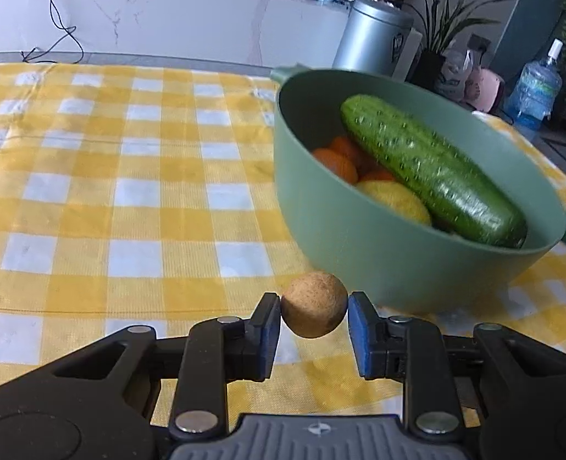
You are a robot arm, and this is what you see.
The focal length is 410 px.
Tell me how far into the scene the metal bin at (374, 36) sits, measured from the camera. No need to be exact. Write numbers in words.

one hundred thirty-nine centimetres

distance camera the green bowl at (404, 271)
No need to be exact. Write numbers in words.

eighteen centimetres

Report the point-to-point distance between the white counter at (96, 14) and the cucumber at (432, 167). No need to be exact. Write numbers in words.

one hundred fifty-three centimetres

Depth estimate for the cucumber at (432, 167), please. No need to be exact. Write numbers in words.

twenty-one centimetres

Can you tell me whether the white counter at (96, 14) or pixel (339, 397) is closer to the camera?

pixel (339, 397)

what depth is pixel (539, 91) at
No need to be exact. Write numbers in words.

one hundred ninety-seven centimetres

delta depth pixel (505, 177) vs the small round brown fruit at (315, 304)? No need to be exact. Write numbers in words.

thirteen centimetres

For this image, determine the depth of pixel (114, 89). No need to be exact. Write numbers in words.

thirty-five centimetres

